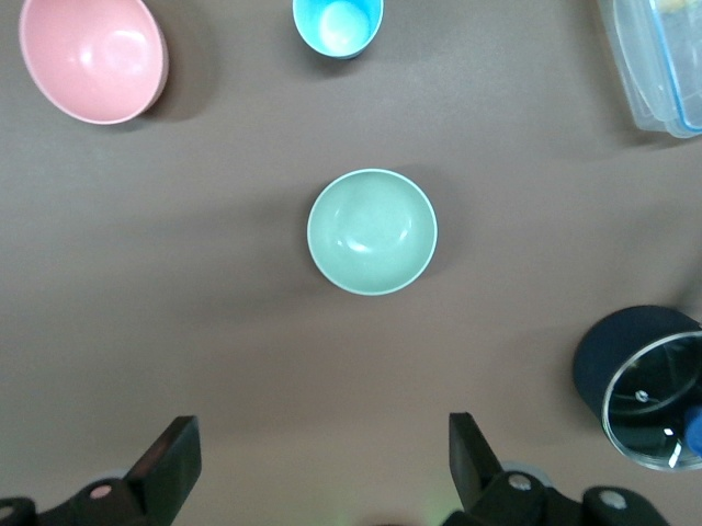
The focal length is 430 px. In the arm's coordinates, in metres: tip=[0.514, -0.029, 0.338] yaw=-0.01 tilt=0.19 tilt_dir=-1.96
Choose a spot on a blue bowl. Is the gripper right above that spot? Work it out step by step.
Blue bowl: at (337, 27)
Going straight down, the gripper lands at: (361, 231)
Error right in the picture ~ -0.022 m
Error up in the picture ~ 0.212 m
Picture right, in the arm's axes = (cos(yaw), sin(yaw)) = (cos(-0.01), sin(-0.01)) = (1.000, -0.010)
Picture up, in the arm's axes = (-sin(yaw), cos(yaw)) = (0.010, 1.000)
Move = error right * picture right + error up * picture up = -0.022 * (1.000, -0.010) + 0.212 * (0.010, 1.000) = (-0.020, 0.212) m
New position = tip + move = (0.514, -0.029) + (-0.020, 0.212) = (0.494, 0.183) m
Distance to move = sqrt((-0.020)**2 + 0.212**2) = 0.213 m
Lined up (within 0.02 m)? 0.213 >= 0.02, so no
